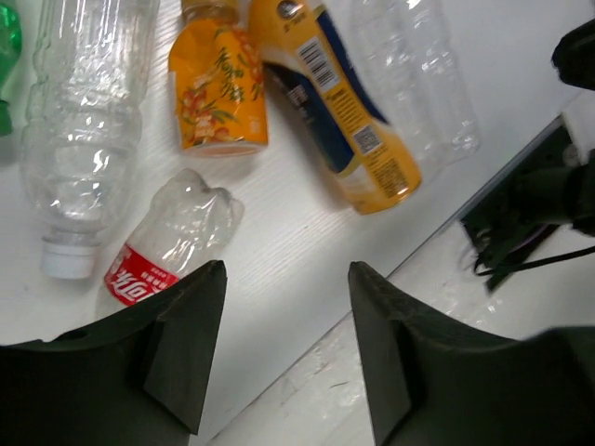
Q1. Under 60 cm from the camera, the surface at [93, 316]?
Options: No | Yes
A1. Yes

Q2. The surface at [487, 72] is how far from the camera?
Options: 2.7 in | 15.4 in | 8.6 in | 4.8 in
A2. 15.4 in

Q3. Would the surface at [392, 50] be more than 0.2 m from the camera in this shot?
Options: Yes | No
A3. Yes

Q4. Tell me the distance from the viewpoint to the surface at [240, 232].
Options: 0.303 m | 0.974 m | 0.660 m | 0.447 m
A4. 0.303 m

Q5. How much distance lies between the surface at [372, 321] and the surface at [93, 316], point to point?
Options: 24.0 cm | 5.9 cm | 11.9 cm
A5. 24.0 cm

